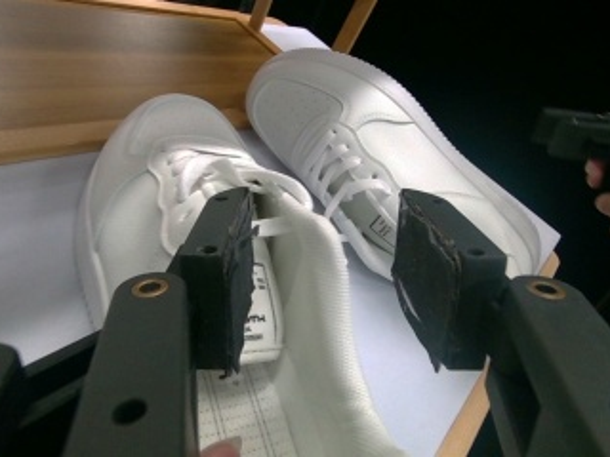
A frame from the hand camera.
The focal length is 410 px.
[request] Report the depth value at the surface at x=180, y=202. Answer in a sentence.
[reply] The surface at x=180, y=202 has a depth from the camera of 15.3 cm.
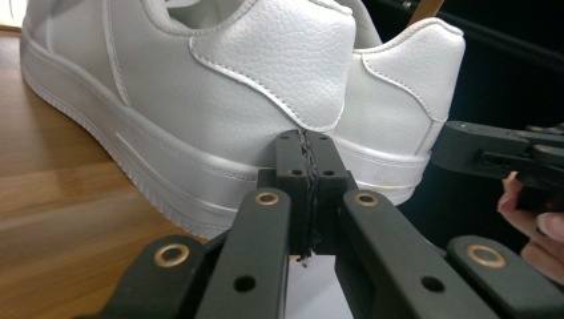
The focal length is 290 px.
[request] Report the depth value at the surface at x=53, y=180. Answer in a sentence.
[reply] The surface at x=53, y=180 has a depth from the camera of 13.0 cm.
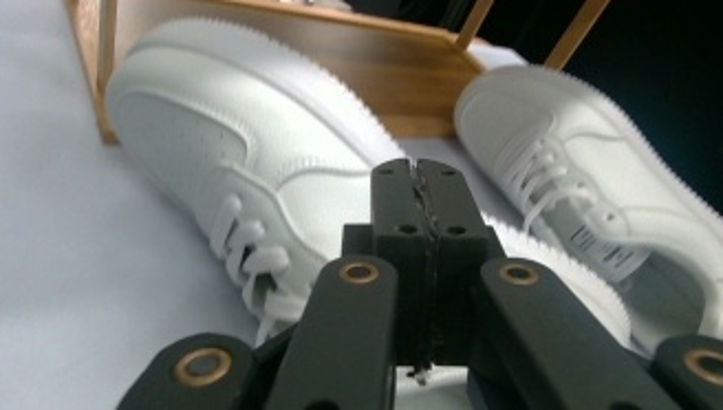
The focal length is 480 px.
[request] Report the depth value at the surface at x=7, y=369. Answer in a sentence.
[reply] The surface at x=7, y=369 has a depth from the camera of 18.5 cm.
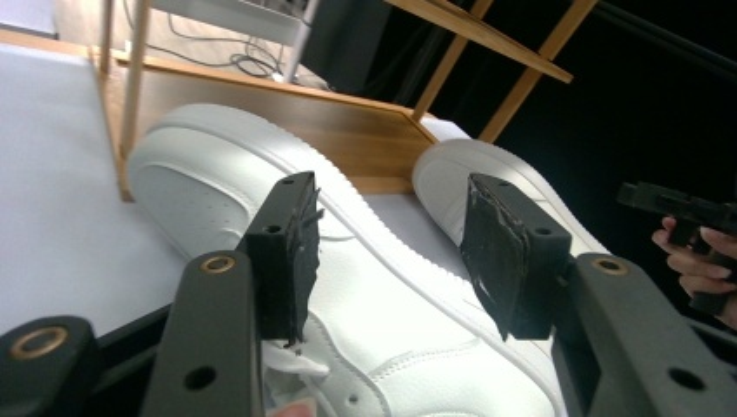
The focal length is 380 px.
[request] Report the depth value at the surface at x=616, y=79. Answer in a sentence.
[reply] The surface at x=616, y=79 has a depth from the camera of 116.2 cm.
